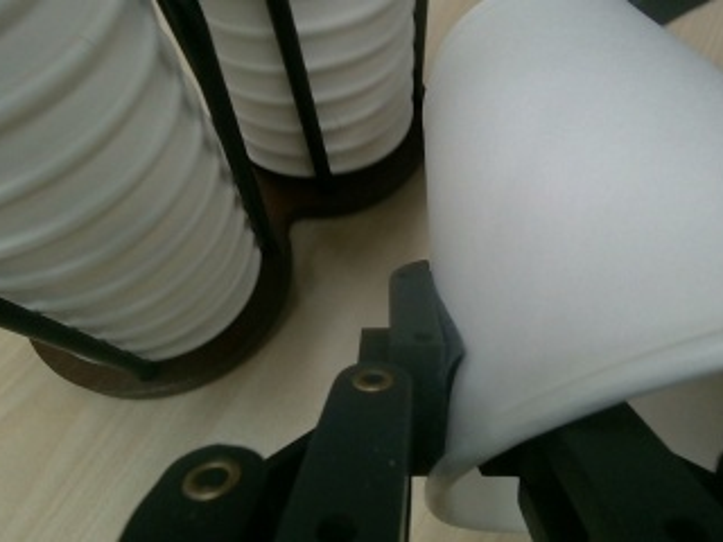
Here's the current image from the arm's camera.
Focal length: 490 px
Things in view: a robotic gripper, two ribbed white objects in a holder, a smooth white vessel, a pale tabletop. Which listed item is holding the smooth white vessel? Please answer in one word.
Gripper

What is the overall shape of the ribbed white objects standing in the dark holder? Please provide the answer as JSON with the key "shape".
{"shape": "cylindrical"}

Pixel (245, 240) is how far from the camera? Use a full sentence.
Along the camera's viewing axis, pixel (245, 240) is 7.3 inches out.

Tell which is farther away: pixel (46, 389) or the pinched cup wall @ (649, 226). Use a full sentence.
When pixel (46, 389) and the pinched cup wall @ (649, 226) are compared by camera distance, the farther is pixel (46, 389).

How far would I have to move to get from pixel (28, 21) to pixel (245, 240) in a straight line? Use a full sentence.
The vector from pixel (28, 21) to pixel (245, 240) has a length of 4.2 inches.

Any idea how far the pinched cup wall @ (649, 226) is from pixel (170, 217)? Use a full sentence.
The pinched cup wall @ (649, 226) and pixel (170, 217) are 4.7 inches apart.

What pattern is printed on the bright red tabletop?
The tabletop is pale beige, not red.

